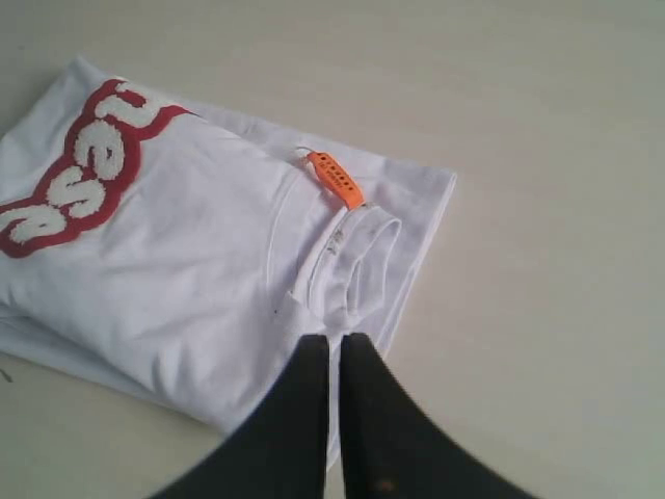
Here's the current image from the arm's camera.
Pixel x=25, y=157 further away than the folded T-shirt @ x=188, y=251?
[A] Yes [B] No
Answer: A
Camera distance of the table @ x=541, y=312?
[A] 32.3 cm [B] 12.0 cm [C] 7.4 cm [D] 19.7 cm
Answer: A
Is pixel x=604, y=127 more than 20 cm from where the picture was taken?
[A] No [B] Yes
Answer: B
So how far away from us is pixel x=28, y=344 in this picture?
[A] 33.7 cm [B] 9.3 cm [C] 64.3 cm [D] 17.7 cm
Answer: A
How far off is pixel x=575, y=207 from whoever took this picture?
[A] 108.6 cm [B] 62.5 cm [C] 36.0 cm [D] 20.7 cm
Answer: C
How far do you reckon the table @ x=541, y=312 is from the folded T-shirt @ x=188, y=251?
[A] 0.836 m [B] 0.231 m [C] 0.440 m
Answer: B
